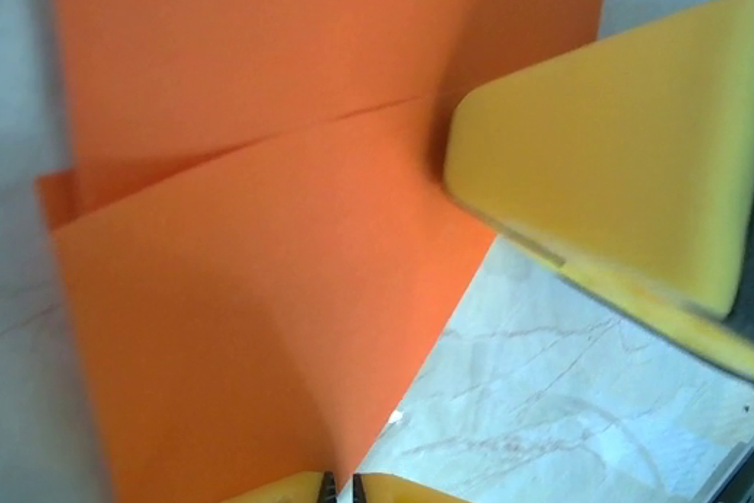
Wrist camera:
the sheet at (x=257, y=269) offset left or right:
left: 1.1 centimetres
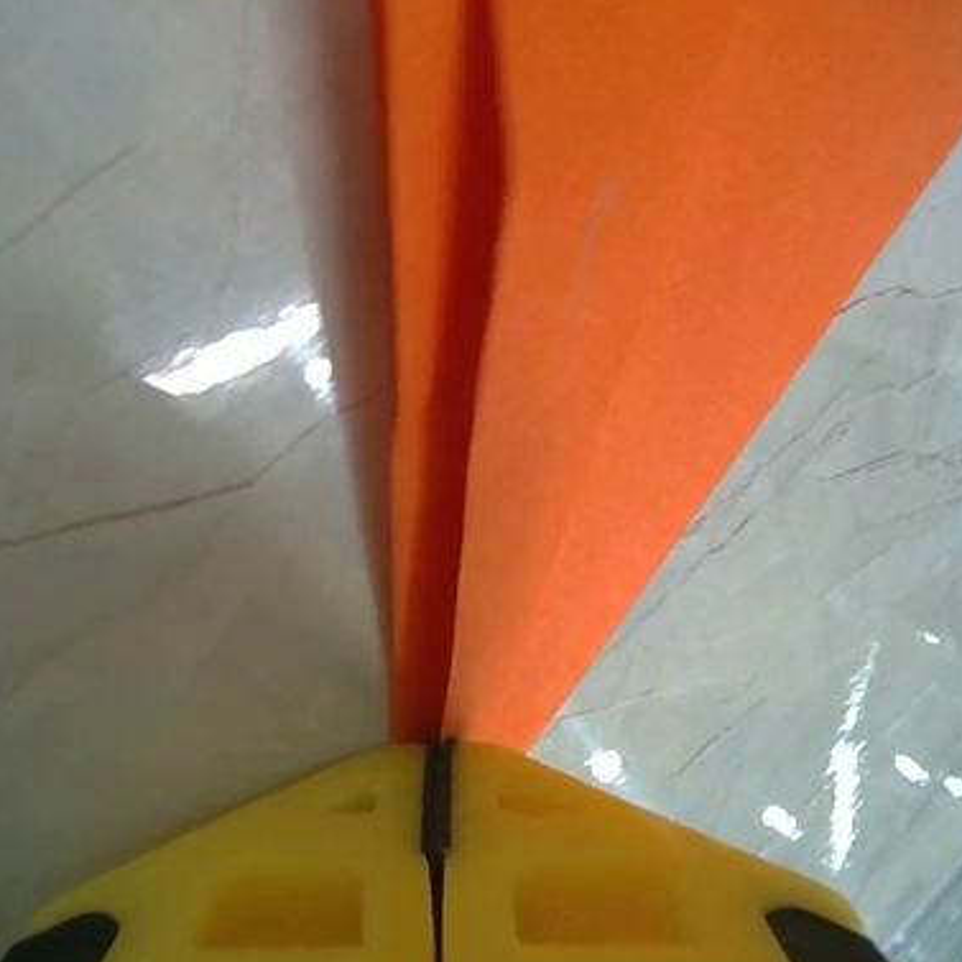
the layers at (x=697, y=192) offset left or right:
right: 2.2 centimetres
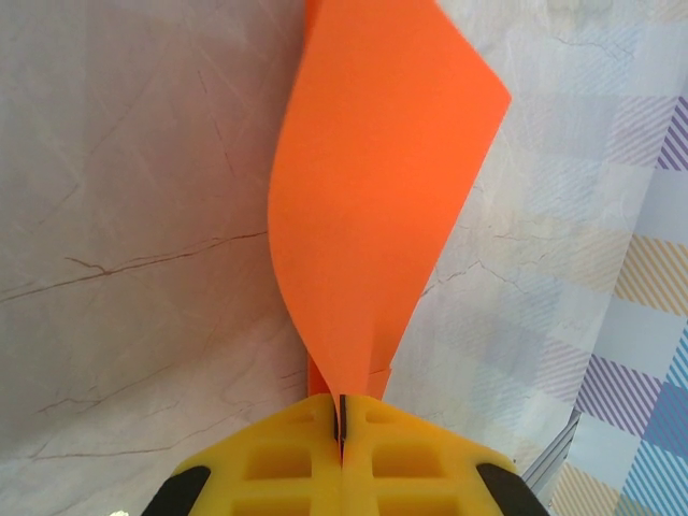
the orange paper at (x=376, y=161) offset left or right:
right: 1.1 centimetres
